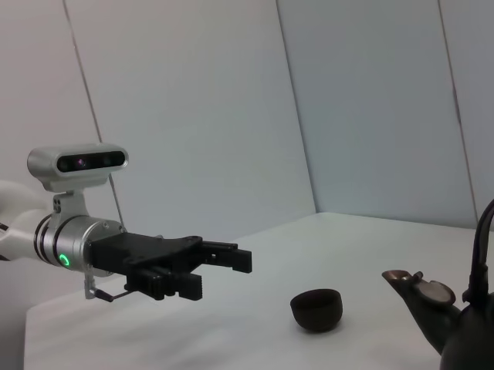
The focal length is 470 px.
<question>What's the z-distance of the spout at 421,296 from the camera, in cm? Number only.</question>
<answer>28.8</answer>
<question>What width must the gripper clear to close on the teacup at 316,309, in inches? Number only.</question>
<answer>1.9</answer>
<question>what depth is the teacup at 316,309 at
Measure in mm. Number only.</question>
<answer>450</answer>
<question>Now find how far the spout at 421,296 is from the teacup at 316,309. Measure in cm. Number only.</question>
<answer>17.5</answer>
